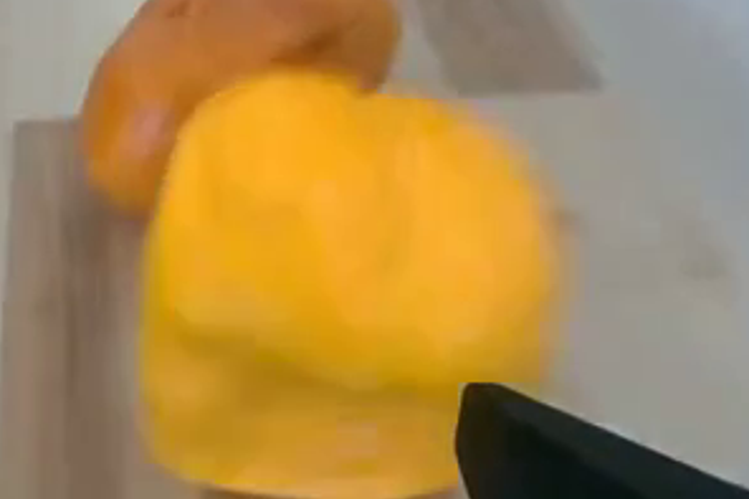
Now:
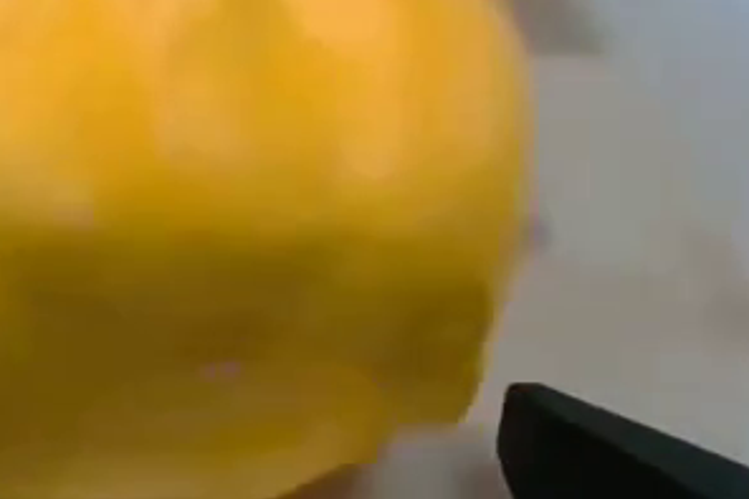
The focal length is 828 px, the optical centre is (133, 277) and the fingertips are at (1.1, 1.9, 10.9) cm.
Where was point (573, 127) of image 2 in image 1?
[578, 143]
